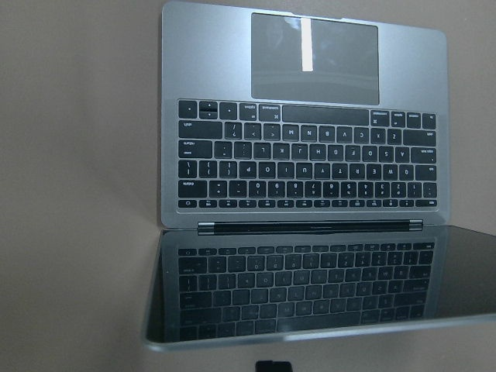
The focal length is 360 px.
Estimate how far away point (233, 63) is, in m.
0.347
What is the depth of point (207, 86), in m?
0.342
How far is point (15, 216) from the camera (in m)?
0.314
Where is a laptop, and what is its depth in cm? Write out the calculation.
Location: (305, 193)
Endpoints: (161, 174), (449, 188)
Size in the image = √((449 - 161)² + (188 - 174)²) = 288 px
Real size ≈ 30.4 cm
Distance from the camera = focal length · real size / size in the image = 360 · 30.4 / 288 = 38.0 cm
